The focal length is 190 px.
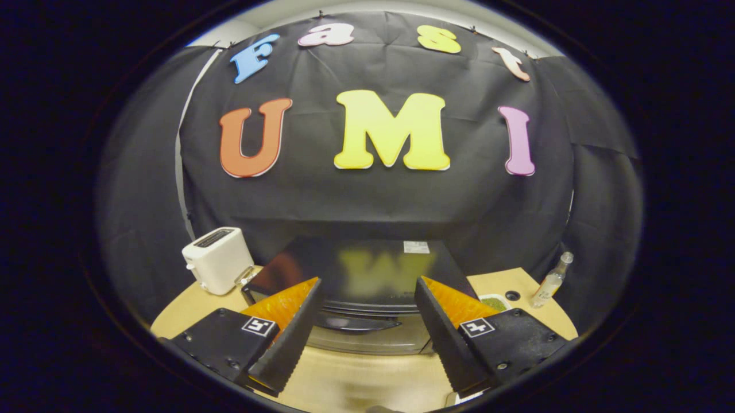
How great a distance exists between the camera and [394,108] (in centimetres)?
51.0

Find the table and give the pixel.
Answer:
(356, 384)

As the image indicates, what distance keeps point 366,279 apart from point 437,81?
715mm

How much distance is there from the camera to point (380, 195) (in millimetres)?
566

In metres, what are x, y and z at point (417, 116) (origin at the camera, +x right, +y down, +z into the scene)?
(0.144, -0.347, 0.513)

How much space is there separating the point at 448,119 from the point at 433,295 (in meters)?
0.612

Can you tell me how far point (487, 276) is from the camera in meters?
0.488

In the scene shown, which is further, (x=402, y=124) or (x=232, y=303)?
(x=402, y=124)

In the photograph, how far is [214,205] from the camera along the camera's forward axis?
20.39 inches

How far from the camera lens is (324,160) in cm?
54.4

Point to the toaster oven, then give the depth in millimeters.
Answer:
(367, 275), 264 millimeters

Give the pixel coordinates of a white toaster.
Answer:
(218,267)

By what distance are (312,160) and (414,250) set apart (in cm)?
43.1

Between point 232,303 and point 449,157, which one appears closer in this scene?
point 232,303

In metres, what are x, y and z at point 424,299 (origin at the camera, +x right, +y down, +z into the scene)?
(0.038, 0.076, 0.116)

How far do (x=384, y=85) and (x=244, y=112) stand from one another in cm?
52.6

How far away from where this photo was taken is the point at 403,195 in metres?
0.564

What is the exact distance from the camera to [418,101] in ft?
1.635

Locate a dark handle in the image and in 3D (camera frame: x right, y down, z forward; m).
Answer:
(353, 324), at (-0.022, 0.153, 0.173)

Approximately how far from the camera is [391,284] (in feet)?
0.791

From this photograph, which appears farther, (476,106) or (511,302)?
(476,106)

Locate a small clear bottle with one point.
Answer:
(550,282)
